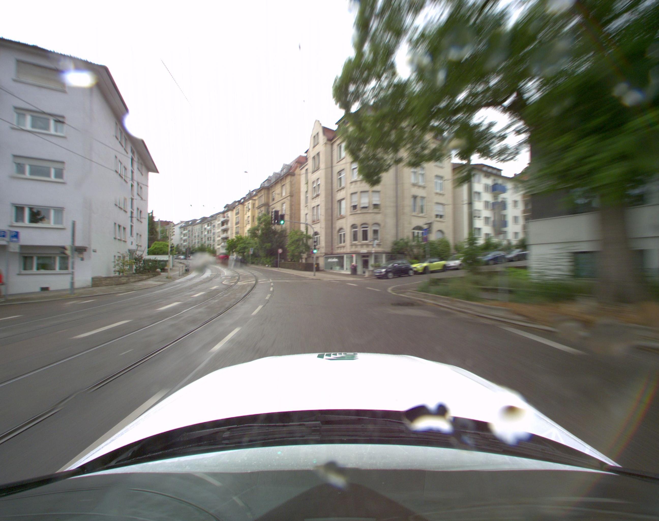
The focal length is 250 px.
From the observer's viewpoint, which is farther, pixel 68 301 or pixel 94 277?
pixel 94 277

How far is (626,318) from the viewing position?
4.61 m

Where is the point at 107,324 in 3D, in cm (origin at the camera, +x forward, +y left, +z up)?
(659, 606, -172)

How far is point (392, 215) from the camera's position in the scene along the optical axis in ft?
96.8

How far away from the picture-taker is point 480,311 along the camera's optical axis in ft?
22.2

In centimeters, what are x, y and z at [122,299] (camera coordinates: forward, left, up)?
(1161, 995, -188)

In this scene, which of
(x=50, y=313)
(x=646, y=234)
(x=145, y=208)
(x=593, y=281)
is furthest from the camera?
(x=145, y=208)

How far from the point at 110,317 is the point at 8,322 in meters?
2.93

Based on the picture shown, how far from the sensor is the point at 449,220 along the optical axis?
112 ft

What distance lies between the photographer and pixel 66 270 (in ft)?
52.3

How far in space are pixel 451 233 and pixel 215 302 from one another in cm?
3276

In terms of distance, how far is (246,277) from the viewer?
23.1 metres

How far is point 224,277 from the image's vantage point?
22639mm

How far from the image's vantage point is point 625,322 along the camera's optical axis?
14.9 feet

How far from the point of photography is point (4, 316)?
8447mm

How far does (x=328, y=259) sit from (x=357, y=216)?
734 centimetres

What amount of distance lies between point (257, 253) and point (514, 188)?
47718 mm

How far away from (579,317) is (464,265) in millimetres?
11260

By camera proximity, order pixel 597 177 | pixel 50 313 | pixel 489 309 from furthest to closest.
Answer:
pixel 50 313, pixel 489 309, pixel 597 177

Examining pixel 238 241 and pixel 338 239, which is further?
pixel 238 241

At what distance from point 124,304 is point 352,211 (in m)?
23.0

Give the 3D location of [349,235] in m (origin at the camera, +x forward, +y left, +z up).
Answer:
(29.13, -1.80, 2.71)

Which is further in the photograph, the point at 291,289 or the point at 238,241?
the point at 238,241
